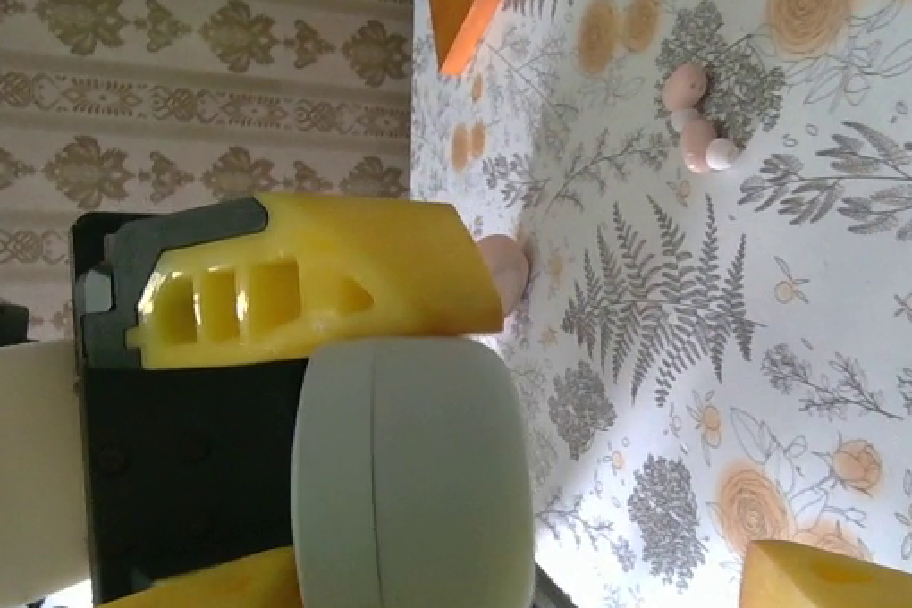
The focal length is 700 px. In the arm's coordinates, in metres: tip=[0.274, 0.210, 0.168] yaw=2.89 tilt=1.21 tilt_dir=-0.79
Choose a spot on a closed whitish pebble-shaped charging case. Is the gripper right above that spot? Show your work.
Closed whitish pebble-shaped charging case: at (413, 499)
Where the gripper would land: right of the image
Gap right in the image ~ 0.014 m (measured parallel to the ground, though from here the point appears left of the landing spot)
Gap up in the image ~ 0.015 m
Image right, in the arm's axes = (cos(yaw), sin(yaw)) = (cos(2.89), sin(2.89)) = (-0.969, 0.249)
Image up, in the arm's axes = (-sin(yaw), cos(yaw)) = (-0.249, -0.969)
Move = gap right * image right + gap up * image up = 0.014 * (-0.969, 0.249) + 0.015 * (-0.249, -0.969) = (-0.017, -0.011) m
Target = tip + move = (0.274, 0.210) + (-0.017, -0.011) = (0.257, 0.199) m
Length of the move = sqrt((-0.017)**2 + (-0.011)**2) = 0.02025 m
Lined up (within 0.02 m)? 0.02025 >= 0.02, so no
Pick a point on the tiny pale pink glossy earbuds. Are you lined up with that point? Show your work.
Tiny pale pink glossy earbuds: at (698, 133)
Where the gripper would land: right of the image
Gap right in the image ~ -0.137 m
Gap up in the image ~ 0.119 m
Image right, in the arm's axes = (cos(yaw), sin(yaw)) = (cos(2.89), sin(2.89)) = (-0.969, 0.249)
Image up, in the arm's axes = (-sin(yaw), cos(yaw)) = (-0.249, -0.969)
Move = gap right * image right + gap up * image up = -0.137 * (-0.969, 0.249) + 0.119 * (-0.249, -0.969) = (0.103, -0.149) m
Target = tip + move = (0.274, 0.210) + (0.103, -0.149) = (0.377, 0.061) m
Length of the move = sqrt(0.103**2 + (-0.149)**2) = 0.181 m
Lined up (within 0.02 m)? 0.181 >= 0.02, so no
